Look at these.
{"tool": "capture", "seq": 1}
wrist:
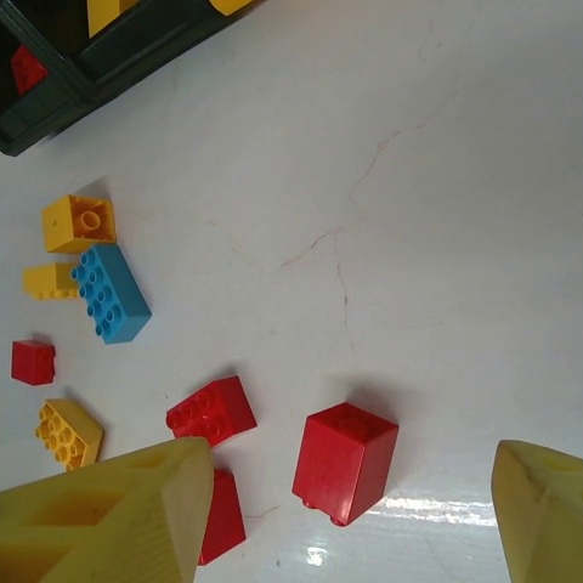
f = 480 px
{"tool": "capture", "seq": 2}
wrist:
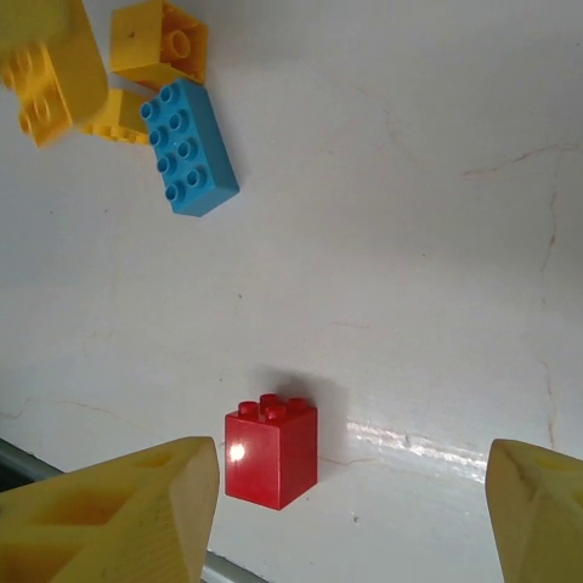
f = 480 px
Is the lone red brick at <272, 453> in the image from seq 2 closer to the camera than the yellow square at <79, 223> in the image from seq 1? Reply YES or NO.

YES

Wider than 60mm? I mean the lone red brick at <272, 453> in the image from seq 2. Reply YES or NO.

NO

